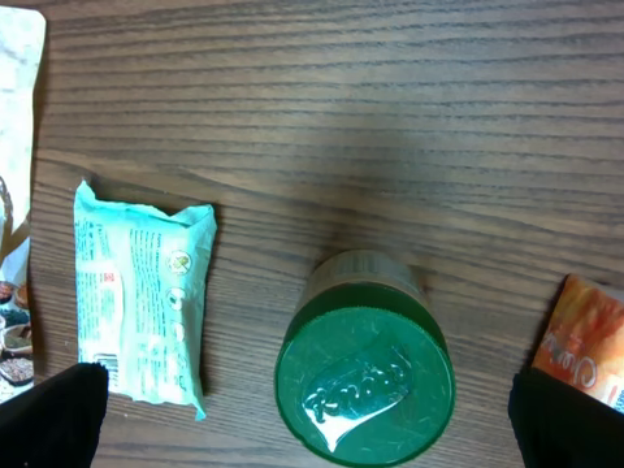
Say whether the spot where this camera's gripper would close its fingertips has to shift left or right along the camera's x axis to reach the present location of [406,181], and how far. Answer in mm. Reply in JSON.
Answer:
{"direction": "right", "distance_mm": 49}

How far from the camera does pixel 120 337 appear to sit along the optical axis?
0.762 ft

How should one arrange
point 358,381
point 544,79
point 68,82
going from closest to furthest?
point 358,381
point 544,79
point 68,82

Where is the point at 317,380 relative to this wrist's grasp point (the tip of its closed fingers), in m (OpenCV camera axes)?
(0.003, 0.018, 0.057)

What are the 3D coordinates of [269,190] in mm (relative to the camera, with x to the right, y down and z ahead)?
(-23, -23, 226)

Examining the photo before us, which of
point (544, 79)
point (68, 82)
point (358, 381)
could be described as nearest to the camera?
point (358, 381)

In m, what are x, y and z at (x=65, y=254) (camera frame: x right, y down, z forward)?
(-0.147, 0.012, 0.250)

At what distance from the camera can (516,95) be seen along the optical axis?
0.659 ft

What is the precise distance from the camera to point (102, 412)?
9.5 cm

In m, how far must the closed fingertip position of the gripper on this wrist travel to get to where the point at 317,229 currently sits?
0.14

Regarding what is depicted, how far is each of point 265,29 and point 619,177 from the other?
18.8 cm

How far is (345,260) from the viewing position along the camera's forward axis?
0.21m

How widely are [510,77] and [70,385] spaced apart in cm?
21.2

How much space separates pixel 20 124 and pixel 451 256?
241 millimetres

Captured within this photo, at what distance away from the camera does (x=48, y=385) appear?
78mm

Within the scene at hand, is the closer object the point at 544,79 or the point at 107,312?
the point at 544,79

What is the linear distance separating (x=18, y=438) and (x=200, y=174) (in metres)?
0.17

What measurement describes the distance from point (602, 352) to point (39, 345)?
1.012 ft

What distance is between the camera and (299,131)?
218 millimetres

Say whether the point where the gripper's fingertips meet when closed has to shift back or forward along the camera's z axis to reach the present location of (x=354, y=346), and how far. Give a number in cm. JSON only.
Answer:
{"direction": "forward", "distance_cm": 5.3}

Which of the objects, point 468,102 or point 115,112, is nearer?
point 468,102

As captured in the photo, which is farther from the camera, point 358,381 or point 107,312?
point 107,312

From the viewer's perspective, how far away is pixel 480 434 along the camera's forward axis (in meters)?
0.24

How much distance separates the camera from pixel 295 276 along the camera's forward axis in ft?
0.77

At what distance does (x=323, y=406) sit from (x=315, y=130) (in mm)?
132

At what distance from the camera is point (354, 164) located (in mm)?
217

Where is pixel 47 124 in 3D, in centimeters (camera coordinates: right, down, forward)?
(-14.9, -6.2, 23.4)
